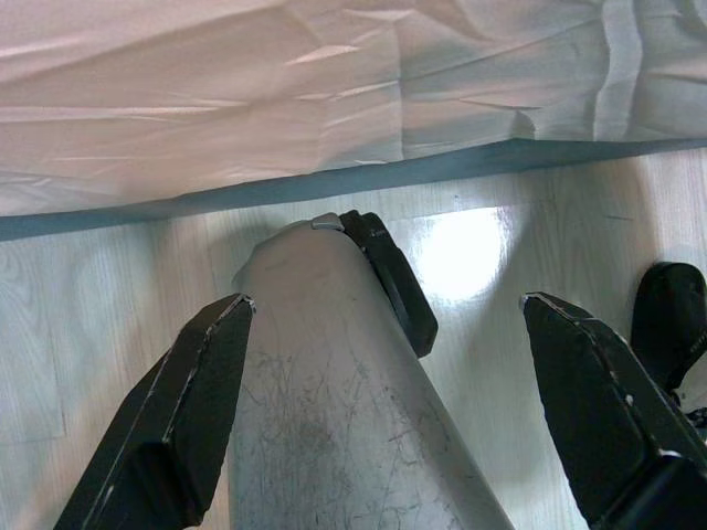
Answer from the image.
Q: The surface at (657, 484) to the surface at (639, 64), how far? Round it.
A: Straight line: 24 cm.
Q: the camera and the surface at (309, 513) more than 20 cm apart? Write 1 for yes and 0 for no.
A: 0
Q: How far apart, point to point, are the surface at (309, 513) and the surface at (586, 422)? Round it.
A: They're about 6 cm apart.
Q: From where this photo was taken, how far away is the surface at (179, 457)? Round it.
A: Looks like 7 cm.
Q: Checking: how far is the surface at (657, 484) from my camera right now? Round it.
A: Maybe 7 cm.
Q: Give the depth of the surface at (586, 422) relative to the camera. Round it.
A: It's roughly 8 cm from the lens.
